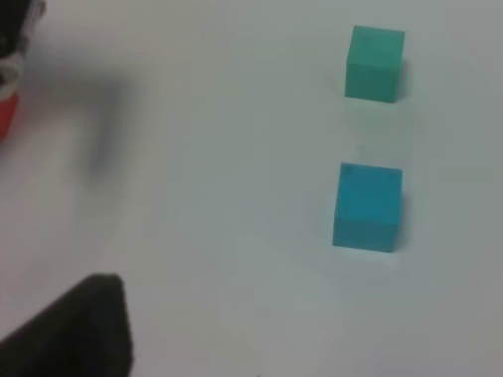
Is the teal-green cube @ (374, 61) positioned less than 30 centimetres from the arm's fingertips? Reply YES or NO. NO.
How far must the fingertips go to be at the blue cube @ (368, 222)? 0.263 metres.
